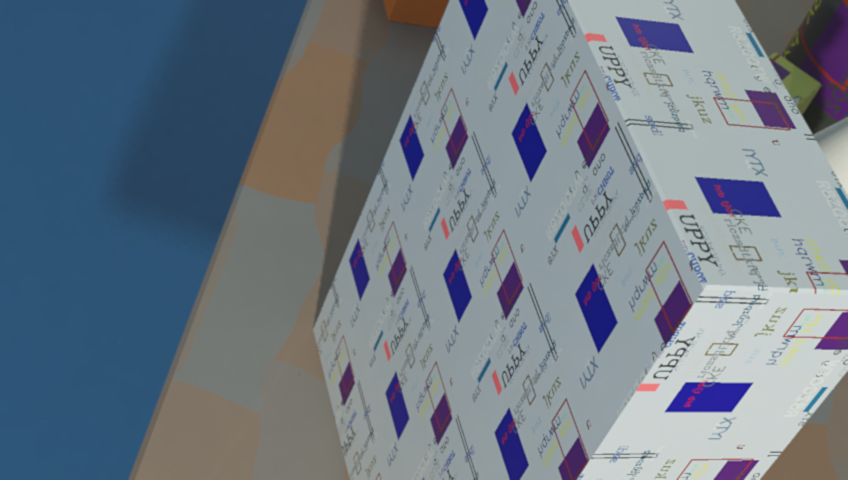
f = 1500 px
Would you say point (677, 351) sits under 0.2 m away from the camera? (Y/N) N
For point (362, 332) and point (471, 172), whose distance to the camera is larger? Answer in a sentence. Point (362, 332) is the farther one.
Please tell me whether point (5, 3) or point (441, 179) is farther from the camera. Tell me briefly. Point (5, 3), I'd say.
